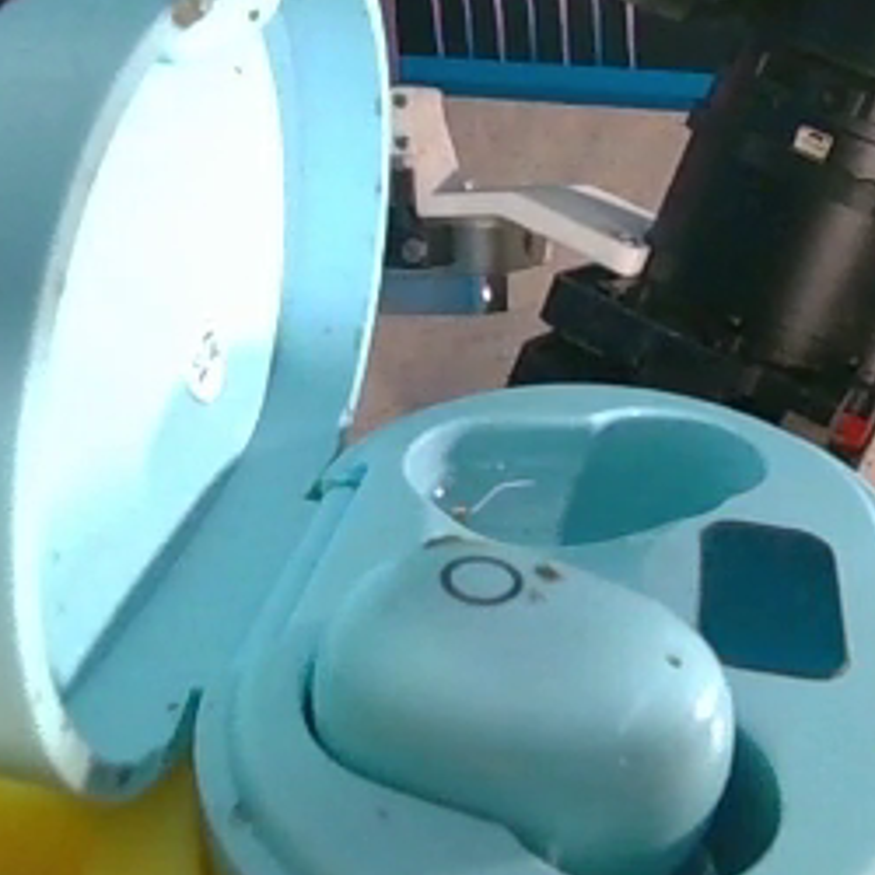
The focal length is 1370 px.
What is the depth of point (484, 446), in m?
0.095
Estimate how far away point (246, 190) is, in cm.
9.4
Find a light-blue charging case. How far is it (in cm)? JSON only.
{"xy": [110, 526], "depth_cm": 7.6}
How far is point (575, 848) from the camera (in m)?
0.060
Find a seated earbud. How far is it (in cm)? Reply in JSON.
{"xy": [498, 684], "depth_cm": 6.2}
